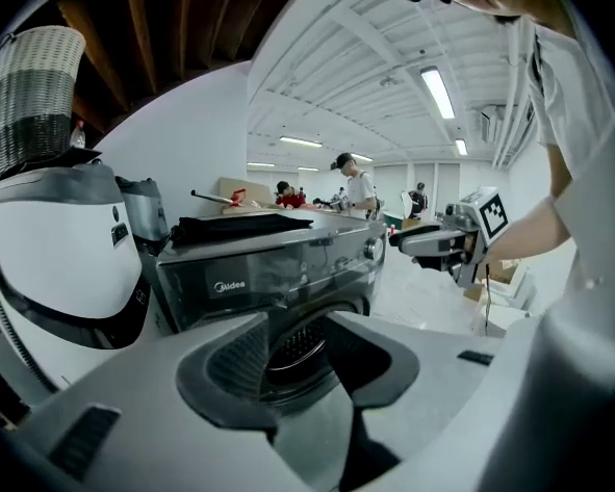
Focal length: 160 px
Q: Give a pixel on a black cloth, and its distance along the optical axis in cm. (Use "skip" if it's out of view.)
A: 241,226, 33.5 cm
